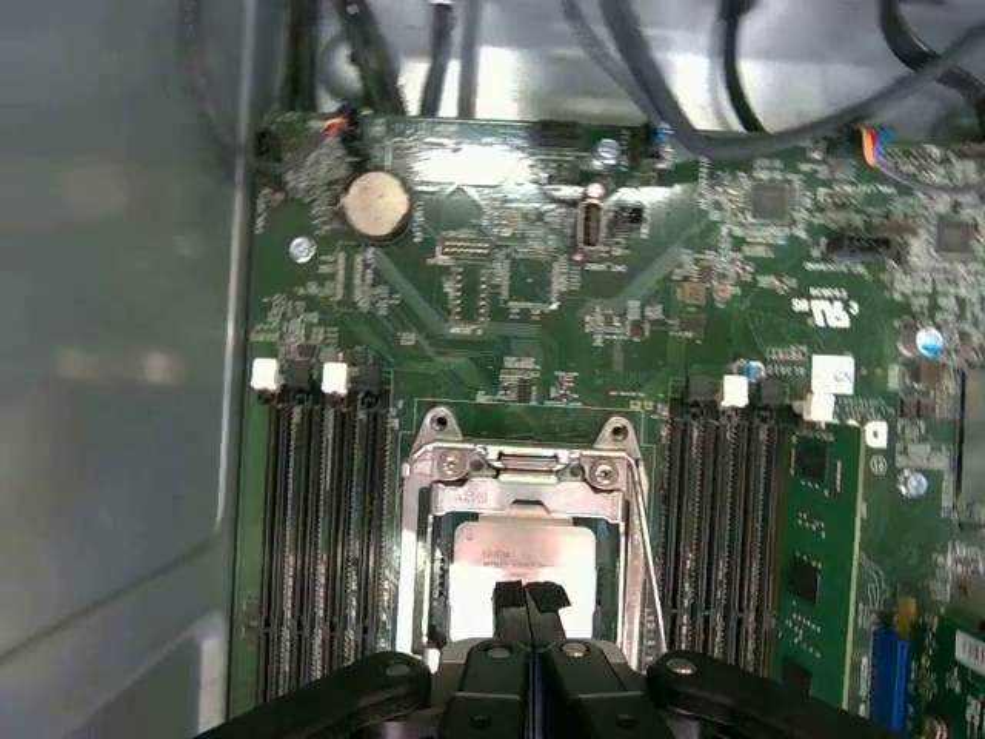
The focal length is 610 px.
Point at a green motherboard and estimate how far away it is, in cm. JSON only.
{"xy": [477, 288], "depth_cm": 19.2}
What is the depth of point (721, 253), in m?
0.19
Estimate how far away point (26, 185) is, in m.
0.10
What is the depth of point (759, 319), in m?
0.19
